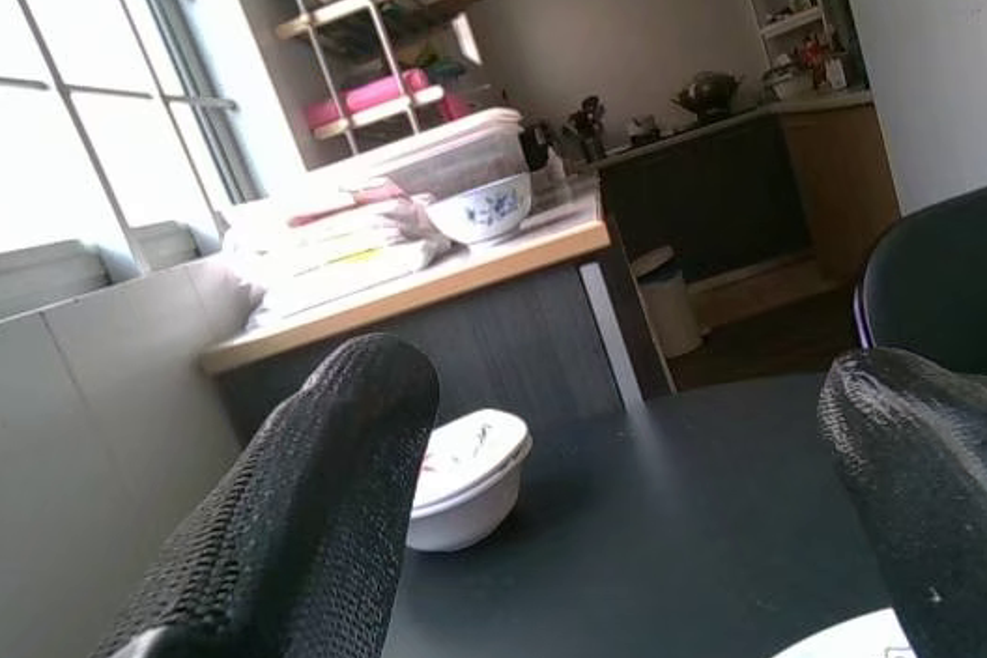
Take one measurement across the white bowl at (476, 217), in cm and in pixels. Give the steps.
Real span: about 10.3 cm
Endpoints: (439, 231), (529, 199)
Span in the image = sqrt((529 - 439)^2 + (231 - 199)^2) = 96 px
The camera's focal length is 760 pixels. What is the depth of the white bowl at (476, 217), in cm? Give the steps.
Distance = focal length * real span / span in the image = 760 * 10.3 / 96 = 81.5 cm
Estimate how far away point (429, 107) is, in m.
1.202
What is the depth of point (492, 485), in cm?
50.1
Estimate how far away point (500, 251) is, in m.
0.774
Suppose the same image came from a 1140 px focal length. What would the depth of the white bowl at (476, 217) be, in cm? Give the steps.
Distance = focal length * real span / span in the image = 1140 * 10.3 / 96 = 122.3 cm
